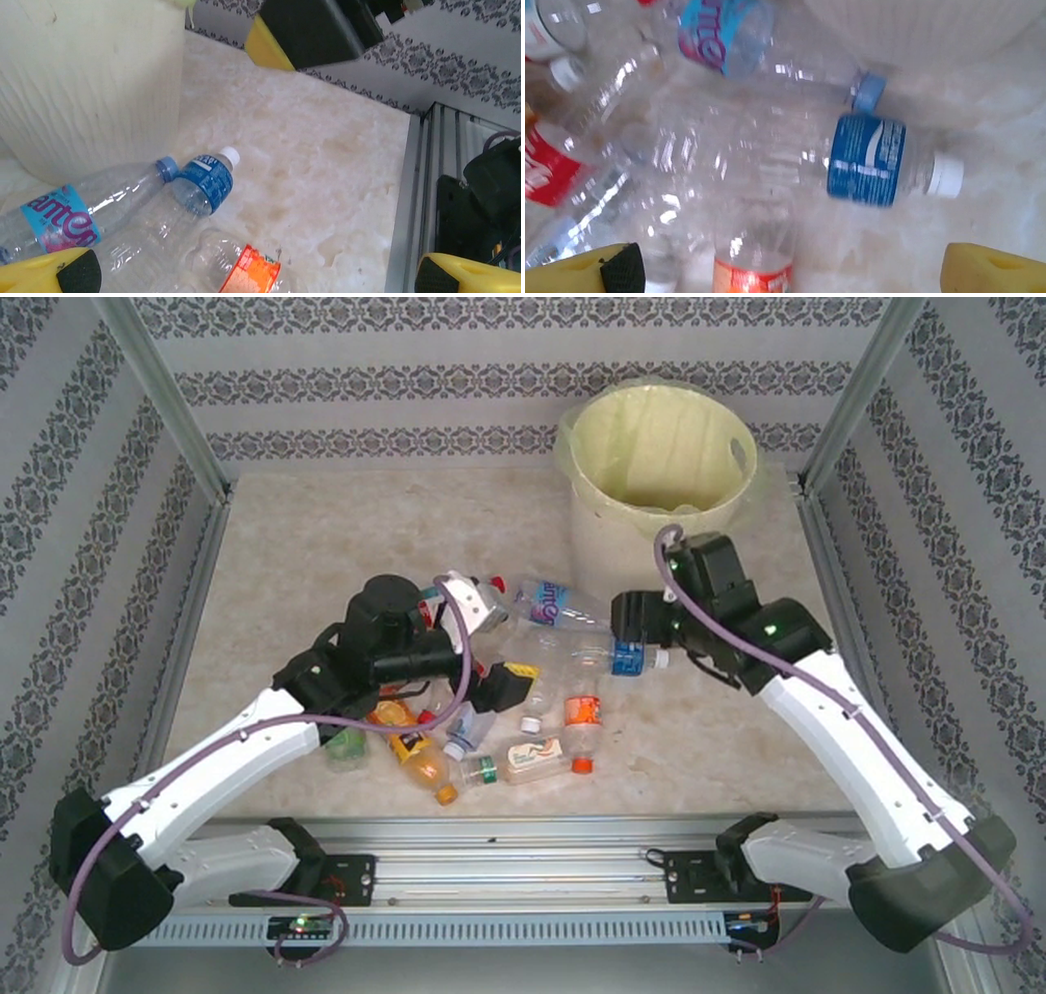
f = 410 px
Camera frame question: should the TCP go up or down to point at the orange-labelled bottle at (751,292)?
Down
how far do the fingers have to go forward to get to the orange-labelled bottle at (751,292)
About 12.1 cm
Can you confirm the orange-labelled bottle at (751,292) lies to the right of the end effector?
No
